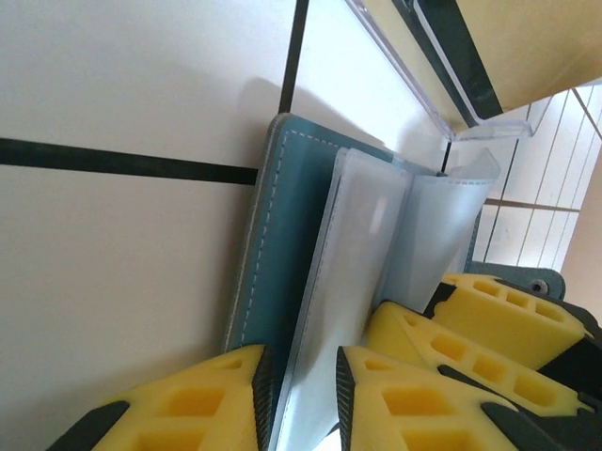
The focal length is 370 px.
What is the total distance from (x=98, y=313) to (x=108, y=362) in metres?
0.01

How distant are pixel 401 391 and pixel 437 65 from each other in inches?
3.86

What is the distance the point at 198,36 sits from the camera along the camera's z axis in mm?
71

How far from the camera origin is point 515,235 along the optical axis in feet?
0.96

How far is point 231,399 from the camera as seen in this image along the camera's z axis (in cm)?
6.5

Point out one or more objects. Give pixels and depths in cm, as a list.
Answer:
- teal cover (263, 243): 8.3 cm
- sleeve (348, 263): 10.3 cm

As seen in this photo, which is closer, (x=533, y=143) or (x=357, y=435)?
(x=357, y=435)

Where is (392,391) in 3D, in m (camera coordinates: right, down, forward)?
(0.017, 0.031, 0.069)

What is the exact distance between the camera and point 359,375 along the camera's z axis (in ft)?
0.24

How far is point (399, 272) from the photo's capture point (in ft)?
0.44

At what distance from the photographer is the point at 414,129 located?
137mm

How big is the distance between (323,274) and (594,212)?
2.122 feet

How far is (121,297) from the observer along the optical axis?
74 millimetres

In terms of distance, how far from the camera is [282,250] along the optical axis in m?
0.09

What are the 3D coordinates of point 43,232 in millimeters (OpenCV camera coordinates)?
(-42, 1, 61)

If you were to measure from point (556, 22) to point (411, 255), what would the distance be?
8.0 centimetres

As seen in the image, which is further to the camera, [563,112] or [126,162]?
[563,112]

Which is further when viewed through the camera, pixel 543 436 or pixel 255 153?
pixel 255 153
